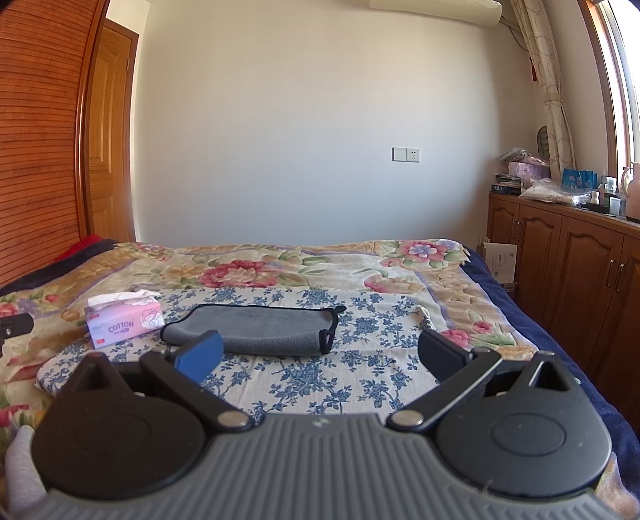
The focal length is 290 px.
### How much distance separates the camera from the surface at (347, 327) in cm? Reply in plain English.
The depth is 51.2 centimeters.

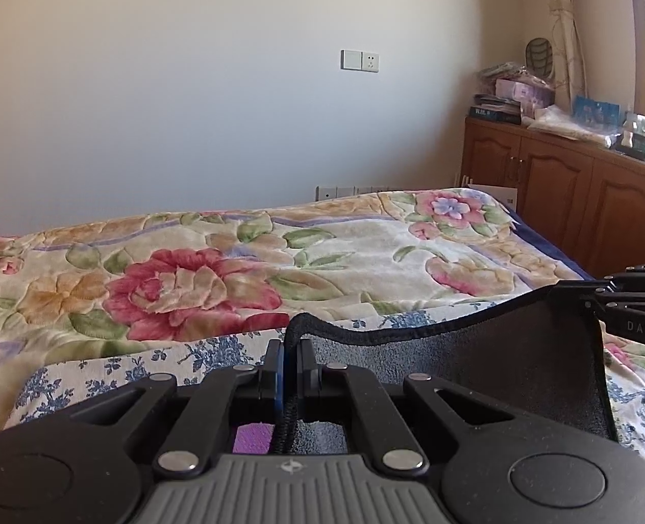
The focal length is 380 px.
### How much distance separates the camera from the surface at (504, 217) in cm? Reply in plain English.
The depth is 83.6 centimeters.

